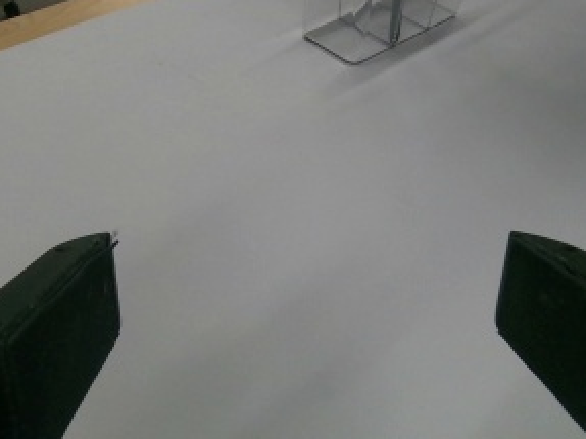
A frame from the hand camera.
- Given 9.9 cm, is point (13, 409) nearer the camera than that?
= yes
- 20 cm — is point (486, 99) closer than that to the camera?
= no
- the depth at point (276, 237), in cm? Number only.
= 22.7
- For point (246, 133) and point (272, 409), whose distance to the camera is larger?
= point (246, 133)
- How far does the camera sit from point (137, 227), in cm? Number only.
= 22.8
